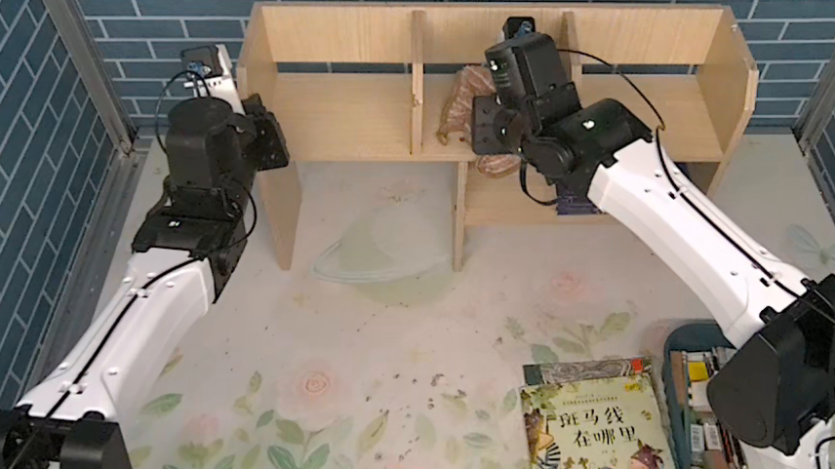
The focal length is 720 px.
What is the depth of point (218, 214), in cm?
64.1
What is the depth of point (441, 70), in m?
0.904
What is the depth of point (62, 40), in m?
1.084
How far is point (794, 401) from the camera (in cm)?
54.9
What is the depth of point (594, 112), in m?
0.638
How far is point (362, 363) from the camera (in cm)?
96.4
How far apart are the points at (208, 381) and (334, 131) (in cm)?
37.4
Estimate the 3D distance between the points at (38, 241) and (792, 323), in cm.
96.2
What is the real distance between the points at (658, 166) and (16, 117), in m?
0.835
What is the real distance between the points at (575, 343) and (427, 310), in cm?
20.8
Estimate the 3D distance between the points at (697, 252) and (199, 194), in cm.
42.4
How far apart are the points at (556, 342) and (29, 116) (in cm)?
78.8
